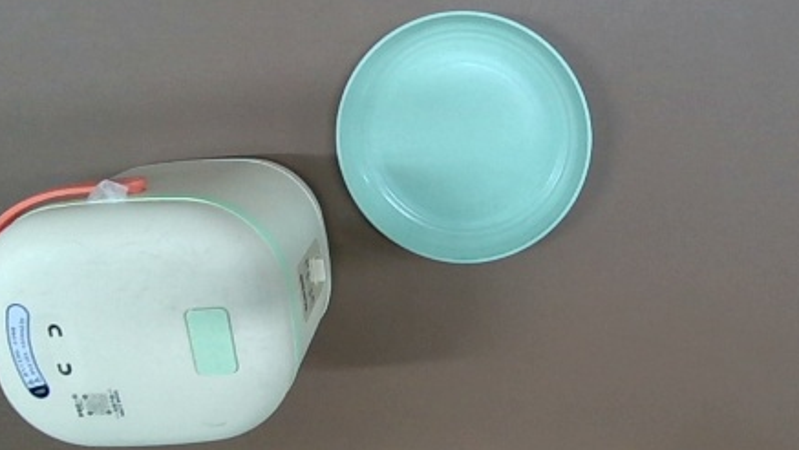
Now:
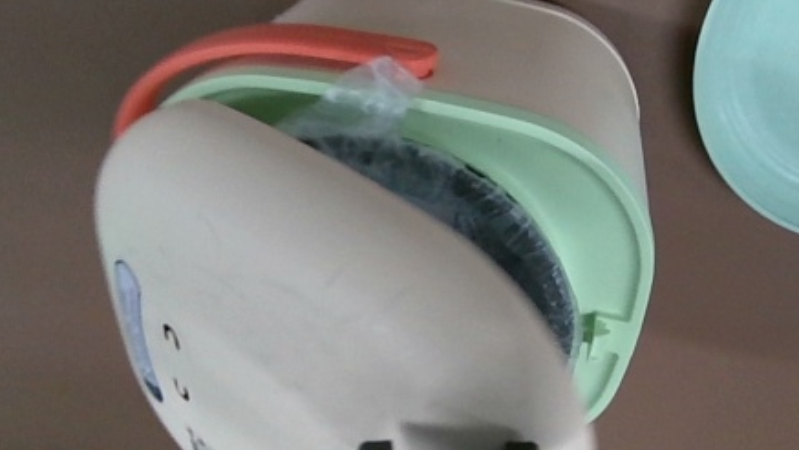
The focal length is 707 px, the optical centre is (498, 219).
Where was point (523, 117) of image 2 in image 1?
[184, 195]
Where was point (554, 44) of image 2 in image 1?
[235, 172]
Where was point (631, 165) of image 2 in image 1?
[265, 215]
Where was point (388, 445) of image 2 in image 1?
moved
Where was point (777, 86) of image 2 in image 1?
[404, 175]
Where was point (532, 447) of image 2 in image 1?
on the gripper
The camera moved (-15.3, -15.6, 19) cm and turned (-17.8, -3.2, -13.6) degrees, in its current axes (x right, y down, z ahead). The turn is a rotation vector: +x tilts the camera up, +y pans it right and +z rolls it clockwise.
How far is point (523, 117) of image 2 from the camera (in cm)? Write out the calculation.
Match in image 1: (184, 195)
Lens distortion: small
Corrected for the turn = (184, 195) rotated by (17.8, 3.2, 13.6) degrees = (250, -105)
Shift in x = 250 - 523 = -273 px
Pixels from centre = 250 - 498 = -248 px
Depth = (focal length * move right - pixels from centre * move ahead) / shift = (707 * (-15.3) - (-248) * 19) / (-273) = (-10817.1 - (-4712)) / (-273) = -6105.1 / (-273) = 22.4 cm
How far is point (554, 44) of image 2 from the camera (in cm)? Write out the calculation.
Match in image 1: (235, 172)
Lens distortion: small
Corrected for the turn = (235, 172) rotated by (17.8, 3.2, 13.6) degrees = (305, -118)
Shift in x = 305 - 554 = -249 px
Pixels from centre = 305 - 498 = -193 px
Depth = (focal length * move right - pixels from centre * move ahead) / shift = (707 * (-15.3) - (-193) * 19) / (-249) = (-10817.1 - (-3667)) / (-249) = -7150.1 / (-249) = 28.7 cm
